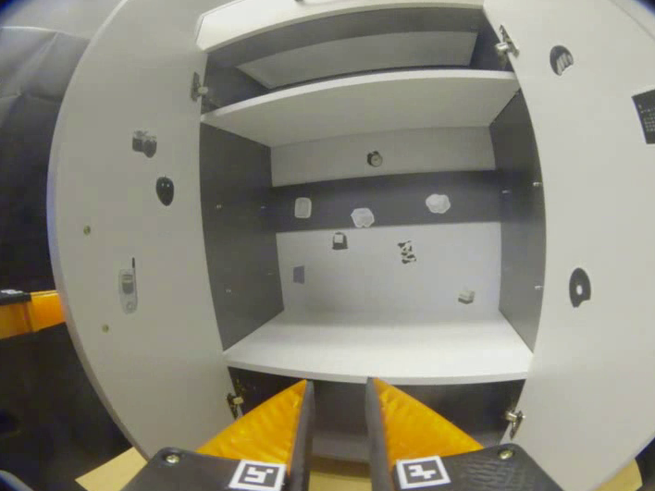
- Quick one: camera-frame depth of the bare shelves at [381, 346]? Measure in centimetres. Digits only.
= 47.4
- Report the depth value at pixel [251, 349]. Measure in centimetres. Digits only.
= 49.5
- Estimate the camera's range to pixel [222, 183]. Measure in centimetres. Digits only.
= 49.6
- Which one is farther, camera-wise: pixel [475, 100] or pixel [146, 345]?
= pixel [475, 100]
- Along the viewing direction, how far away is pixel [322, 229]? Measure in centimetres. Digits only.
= 67.6
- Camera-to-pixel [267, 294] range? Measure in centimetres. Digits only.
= 64.8
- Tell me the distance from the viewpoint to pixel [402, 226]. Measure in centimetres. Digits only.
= 62.5
